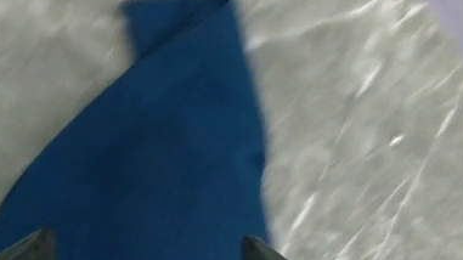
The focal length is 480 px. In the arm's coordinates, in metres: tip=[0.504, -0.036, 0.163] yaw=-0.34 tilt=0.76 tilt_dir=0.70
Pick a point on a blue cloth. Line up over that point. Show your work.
Blue cloth: pixel (145, 187)
Where the gripper would land: (52, 164)
Error right in the image ~ 0.056 m
Error up in the image ~ -0.018 m
Image right, in the arm's axes = (cos(yaw), sin(yaw)) = (cos(-0.34), sin(-0.34)) = (0.943, -0.333)
Image up, in the arm's axes = (-sin(yaw), cos(yaw)) = (0.333, 0.943)
Move = error right * image right + error up * image up = 0.056 * (0.943, -0.333) + (-0.018) * (0.333, 0.943) = (0.047, -0.036) m
Target = tip + move = (0.504, -0.036) + (0.047, -0.036) = (0.551, -0.072) m
Length of the move = sqrt(0.047**2 + (-0.036)**2) = 0.059 m
Lined up to begin with (within 0.02 m)? 0.059 >= 0.02, so no
